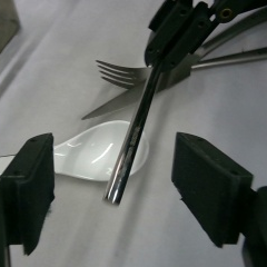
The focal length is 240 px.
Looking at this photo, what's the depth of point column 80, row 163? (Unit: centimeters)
approximately 17.1 cm
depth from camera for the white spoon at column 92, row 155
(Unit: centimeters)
approximately 17.3 cm
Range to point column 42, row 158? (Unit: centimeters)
approximately 7.9 cm
